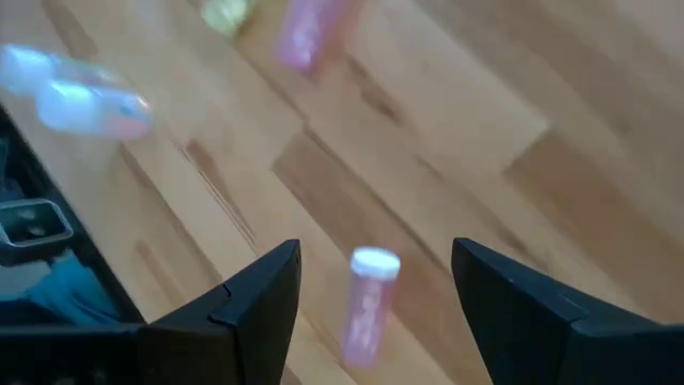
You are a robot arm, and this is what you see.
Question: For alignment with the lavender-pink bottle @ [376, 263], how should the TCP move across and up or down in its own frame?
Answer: 0.5 cm right, 5.3 cm down.

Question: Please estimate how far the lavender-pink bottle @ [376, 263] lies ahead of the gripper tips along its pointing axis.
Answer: 7.8 cm.

